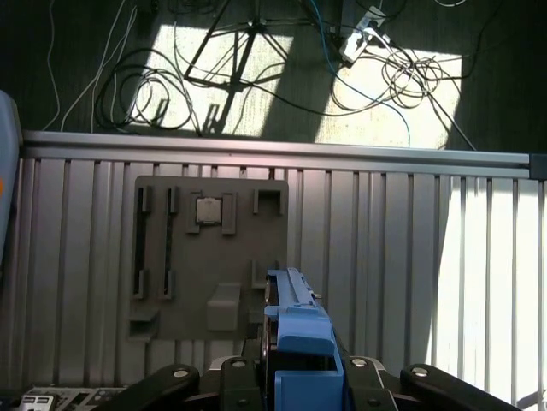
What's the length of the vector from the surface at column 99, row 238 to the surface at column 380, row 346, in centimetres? 41.7 centimetres.
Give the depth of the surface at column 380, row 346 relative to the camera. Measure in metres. 0.473 metres.
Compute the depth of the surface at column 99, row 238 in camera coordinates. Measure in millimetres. 456 millimetres.
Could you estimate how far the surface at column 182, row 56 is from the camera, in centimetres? 131.9 centimetres.
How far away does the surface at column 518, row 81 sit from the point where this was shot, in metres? 1.389 metres.
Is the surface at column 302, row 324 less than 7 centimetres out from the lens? No.
